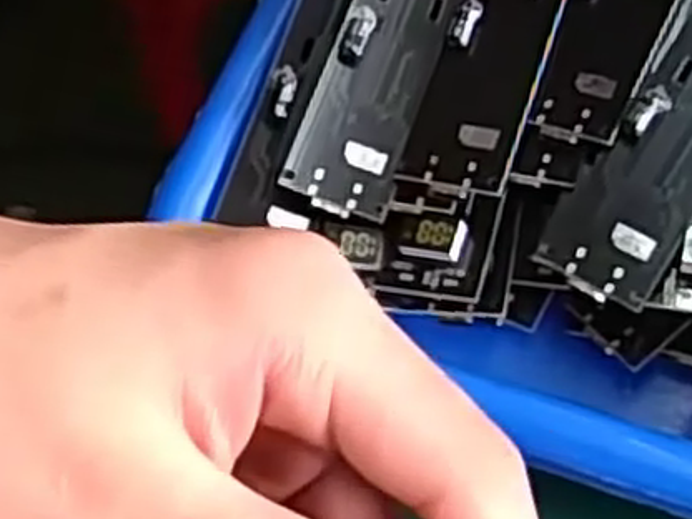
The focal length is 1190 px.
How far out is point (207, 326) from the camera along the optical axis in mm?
180

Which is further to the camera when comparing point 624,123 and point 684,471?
point 624,123

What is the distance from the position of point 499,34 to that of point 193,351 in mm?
116

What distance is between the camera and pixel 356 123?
0.257 metres

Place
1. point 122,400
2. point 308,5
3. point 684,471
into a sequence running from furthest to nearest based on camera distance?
point 308,5 → point 684,471 → point 122,400

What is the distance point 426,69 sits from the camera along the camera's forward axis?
260 mm

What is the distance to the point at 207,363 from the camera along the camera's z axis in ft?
0.595

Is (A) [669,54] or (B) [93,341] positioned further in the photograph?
(A) [669,54]

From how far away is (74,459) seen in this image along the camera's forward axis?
0.577 ft

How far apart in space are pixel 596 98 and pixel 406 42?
1.76 inches

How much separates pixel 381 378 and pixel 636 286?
74 millimetres

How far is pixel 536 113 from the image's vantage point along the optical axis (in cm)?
25.0

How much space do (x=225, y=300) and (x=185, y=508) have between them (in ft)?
0.103

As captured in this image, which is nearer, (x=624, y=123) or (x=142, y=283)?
(x=142, y=283)

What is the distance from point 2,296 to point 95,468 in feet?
0.100

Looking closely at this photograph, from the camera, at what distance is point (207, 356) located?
0.181 metres

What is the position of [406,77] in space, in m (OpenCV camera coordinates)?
(0.013, -0.040, 0.260)

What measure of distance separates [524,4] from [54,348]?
0.135 meters

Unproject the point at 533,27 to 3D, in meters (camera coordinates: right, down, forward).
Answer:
(0.041, -0.051, 0.258)

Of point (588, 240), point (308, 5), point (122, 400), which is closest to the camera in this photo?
point (122, 400)

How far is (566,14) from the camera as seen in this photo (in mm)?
258

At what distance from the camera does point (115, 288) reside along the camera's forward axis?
0.183 meters

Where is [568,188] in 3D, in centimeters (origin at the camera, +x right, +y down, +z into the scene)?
(4.6, -1.5, 24.6)
